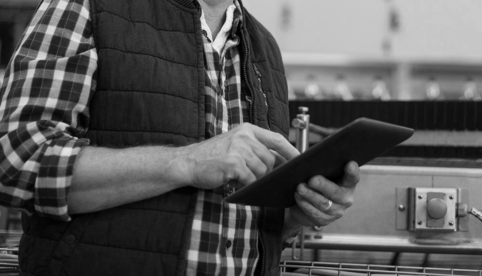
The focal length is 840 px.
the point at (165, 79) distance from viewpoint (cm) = 115.7
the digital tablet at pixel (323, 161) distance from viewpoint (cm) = 102.6
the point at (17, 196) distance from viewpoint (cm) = 105.4
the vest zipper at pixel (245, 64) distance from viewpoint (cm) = 131.2
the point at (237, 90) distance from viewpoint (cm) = 128.2
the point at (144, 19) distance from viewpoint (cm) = 119.6
